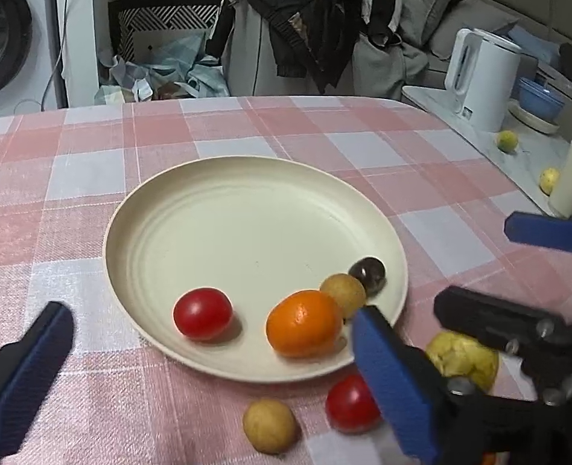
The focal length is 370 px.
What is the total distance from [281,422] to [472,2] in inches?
85.94

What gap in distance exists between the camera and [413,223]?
1.251 ft

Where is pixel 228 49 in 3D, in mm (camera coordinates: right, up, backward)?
(-232, 821, -1509)

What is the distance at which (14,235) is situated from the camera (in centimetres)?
27.5

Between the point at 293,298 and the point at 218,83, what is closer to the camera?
the point at 293,298

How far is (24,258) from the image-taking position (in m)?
0.260

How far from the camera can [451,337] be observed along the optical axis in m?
0.221

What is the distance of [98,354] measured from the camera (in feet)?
0.717

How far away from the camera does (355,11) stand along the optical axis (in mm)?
1241

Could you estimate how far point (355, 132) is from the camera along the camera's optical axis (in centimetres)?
52.6

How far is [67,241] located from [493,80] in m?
1.078

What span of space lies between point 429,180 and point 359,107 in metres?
0.219

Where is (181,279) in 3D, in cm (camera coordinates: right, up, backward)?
(-7.9, -3.6, -27.5)

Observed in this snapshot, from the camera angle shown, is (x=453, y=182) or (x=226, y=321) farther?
(x=453, y=182)

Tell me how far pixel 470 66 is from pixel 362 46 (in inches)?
20.90

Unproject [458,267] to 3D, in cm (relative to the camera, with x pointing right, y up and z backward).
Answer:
(17.4, -3.7, -34.1)

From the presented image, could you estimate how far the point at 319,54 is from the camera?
1.210 metres

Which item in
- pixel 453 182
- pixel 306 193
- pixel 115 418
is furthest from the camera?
pixel 453 182

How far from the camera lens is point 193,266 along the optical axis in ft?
0.942

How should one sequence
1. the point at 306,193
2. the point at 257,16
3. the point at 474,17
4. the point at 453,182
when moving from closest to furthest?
1. the point at 306,193
2. the point at 453,182
3. the point at 257,16
4. the point at 474,17

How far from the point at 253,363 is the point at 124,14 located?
195.0cm

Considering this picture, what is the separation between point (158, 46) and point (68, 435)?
2.010 metres

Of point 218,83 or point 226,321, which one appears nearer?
point 226,321
